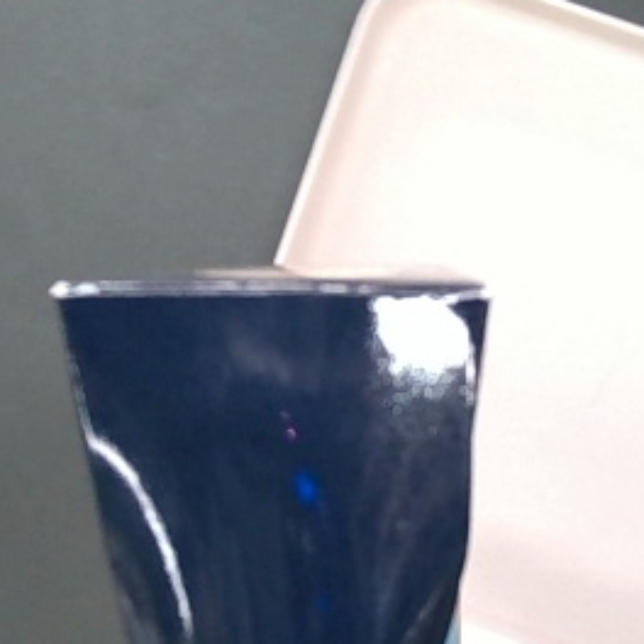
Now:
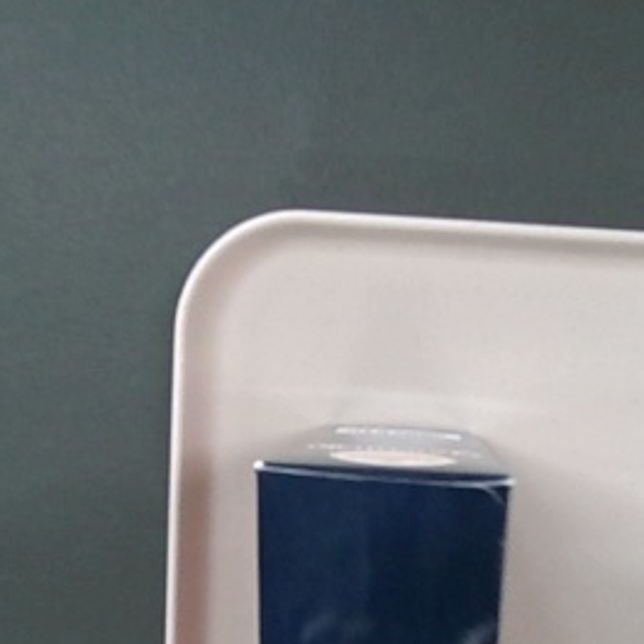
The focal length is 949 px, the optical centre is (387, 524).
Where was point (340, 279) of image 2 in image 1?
[482, 24]
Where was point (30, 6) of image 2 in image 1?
out of view
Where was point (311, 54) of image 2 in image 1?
out of view
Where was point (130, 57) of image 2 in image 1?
out of view
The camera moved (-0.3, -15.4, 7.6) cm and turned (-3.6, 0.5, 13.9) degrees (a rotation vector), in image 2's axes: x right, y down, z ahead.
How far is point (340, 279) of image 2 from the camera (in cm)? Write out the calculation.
In image 1: (482, 24)
Lens distortion: small
With the camera's turn undone = (482, 24) rotated by (3.6, -0.5, -13.9) degrees = (342, -62)
Shift in y = -62 - 279 = -341 px
Pixels from centre = -62 - 524 = -586 px
Depth = (focal length * move down - pixels from centre * move ahead) / shift = (949 * (-15.4) - (-586) * 7.6) / (-341) = (-14614.6 - (-4453.6)) / (-341) = -10161 / (-341) = 29.8 cm
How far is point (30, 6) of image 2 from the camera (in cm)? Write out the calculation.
In image 1: out of view, so can't triangulate
Depth ~ 28.4 cm
